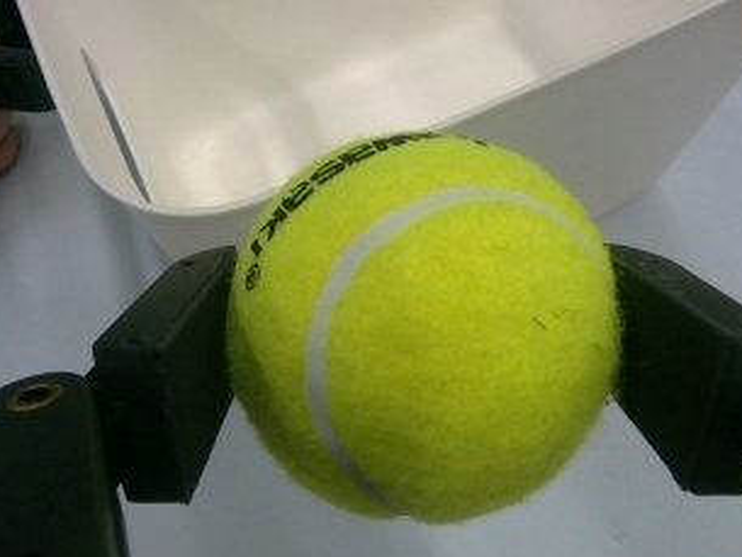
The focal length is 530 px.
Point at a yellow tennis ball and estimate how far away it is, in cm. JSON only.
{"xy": [424, 319], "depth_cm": 7.1}
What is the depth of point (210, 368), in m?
0.086
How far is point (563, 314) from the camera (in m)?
0.077
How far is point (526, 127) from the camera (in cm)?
15.4
